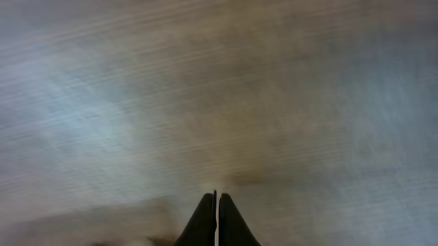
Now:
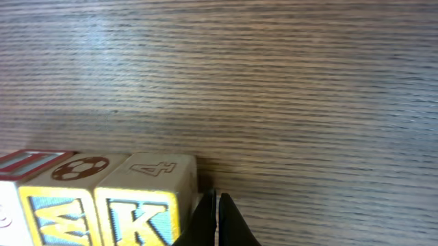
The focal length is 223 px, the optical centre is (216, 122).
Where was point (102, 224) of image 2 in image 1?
out of view
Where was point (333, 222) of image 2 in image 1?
out of view
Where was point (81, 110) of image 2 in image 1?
[44, 213]
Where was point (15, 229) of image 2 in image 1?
out of view
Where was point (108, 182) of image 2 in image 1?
out of view
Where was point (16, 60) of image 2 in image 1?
out of view
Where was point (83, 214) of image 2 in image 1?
out of view
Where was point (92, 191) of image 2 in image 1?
out of view
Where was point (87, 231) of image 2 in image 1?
out of view
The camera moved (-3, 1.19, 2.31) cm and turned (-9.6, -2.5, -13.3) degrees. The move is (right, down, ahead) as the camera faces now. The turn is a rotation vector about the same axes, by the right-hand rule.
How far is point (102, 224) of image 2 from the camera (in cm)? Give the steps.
Match in image 1: out of view, so can't triangulate
Depth by eye ≈ 7.8 cm
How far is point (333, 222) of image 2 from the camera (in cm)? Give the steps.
Match in image 1: out of view, so can't triangulate
Depth by eye ≈ 10.1 cm
